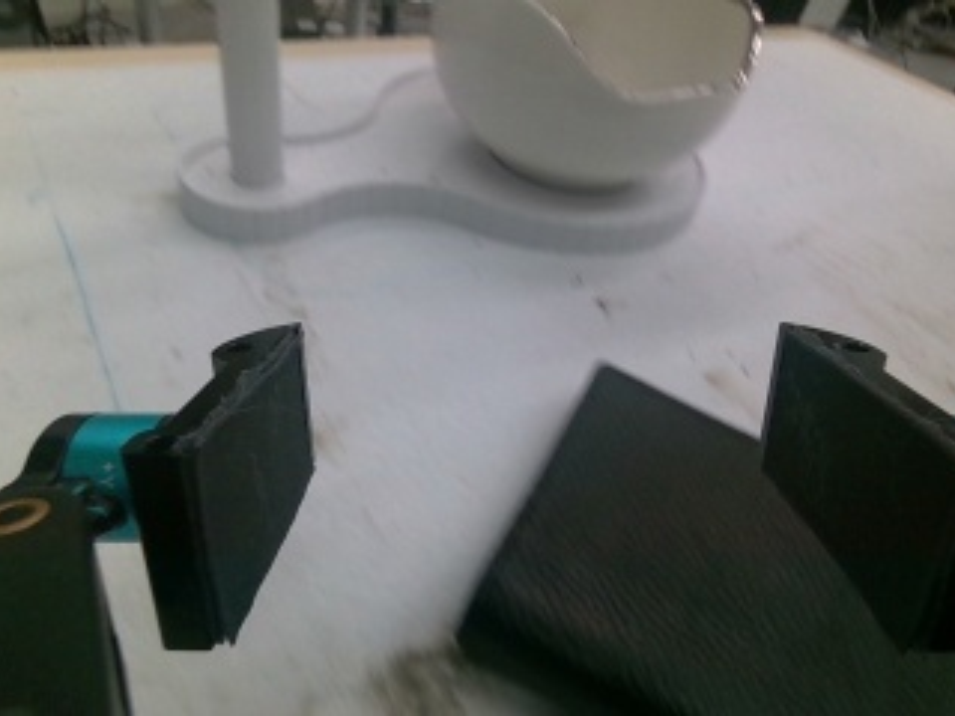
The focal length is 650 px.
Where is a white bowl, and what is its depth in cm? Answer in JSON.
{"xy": [592, 85], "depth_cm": 22.8}
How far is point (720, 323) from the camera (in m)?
0.261
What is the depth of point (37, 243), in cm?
22.6
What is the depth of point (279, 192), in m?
0.250
